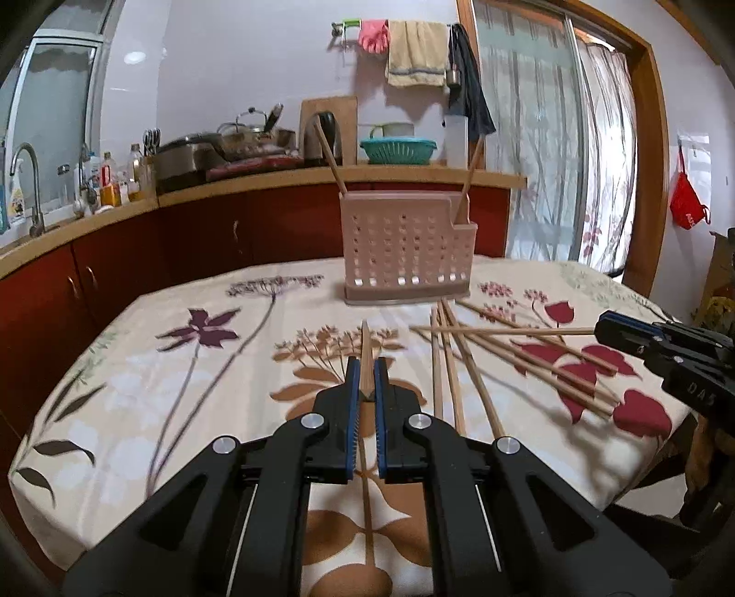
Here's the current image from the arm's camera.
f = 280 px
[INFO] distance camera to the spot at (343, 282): 46.0 cm
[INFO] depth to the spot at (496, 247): 72.4 cm
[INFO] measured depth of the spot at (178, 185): 84.9 cm
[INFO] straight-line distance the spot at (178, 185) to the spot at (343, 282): 88.3 cm
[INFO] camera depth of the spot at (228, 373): 25.1 cm
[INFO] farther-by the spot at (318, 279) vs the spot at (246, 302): 8.1 cm
